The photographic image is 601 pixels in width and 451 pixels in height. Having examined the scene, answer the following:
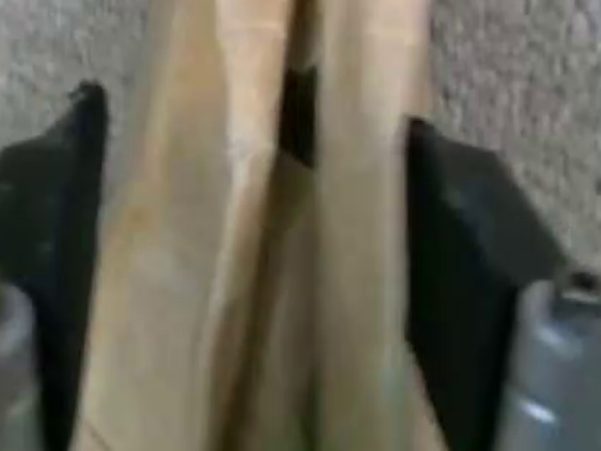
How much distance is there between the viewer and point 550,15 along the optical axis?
162 mm

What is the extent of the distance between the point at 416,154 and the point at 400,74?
0.42 inches

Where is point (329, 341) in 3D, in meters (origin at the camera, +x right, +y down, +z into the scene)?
(0.004, 0.013, 0.115)

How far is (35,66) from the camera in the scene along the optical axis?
6.46 inches

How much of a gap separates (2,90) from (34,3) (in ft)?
0.06

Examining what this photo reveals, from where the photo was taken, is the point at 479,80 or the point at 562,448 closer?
the point at 562,448

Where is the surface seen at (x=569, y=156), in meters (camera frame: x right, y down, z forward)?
(0.054, -0.011, 0.158)

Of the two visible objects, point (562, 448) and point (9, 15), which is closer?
point (562, 448)

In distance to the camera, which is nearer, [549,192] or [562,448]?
[562,448]

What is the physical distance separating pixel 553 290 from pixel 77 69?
11.6 centimetres

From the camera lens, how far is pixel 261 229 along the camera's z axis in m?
0.11

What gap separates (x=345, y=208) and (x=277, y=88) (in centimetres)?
1.8

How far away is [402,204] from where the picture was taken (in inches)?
4.51

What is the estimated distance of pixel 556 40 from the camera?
16.1cm

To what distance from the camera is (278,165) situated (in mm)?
117

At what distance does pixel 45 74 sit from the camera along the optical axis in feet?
0.54

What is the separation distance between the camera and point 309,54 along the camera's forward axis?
0.394 ft

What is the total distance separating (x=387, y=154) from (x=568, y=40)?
6.7 centimetres

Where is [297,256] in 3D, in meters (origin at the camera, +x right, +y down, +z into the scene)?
(-0.001, 0.004, 0.119)

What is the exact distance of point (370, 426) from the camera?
11.4 centimetres

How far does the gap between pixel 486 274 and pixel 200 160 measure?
45mm
